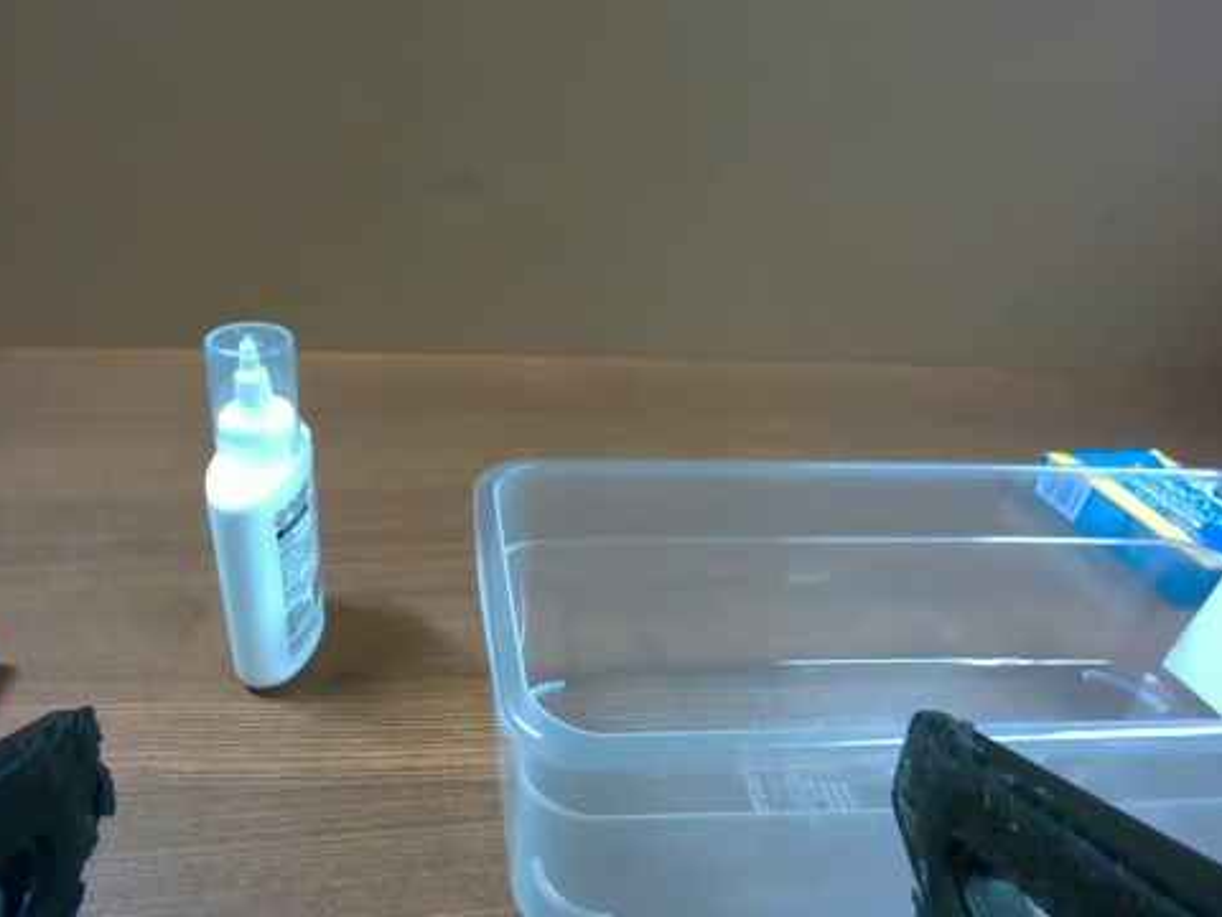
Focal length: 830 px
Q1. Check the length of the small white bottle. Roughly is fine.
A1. 6 in.

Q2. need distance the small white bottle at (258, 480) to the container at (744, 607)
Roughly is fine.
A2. 8 in.

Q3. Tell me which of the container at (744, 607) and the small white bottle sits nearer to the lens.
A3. The small white bottle.

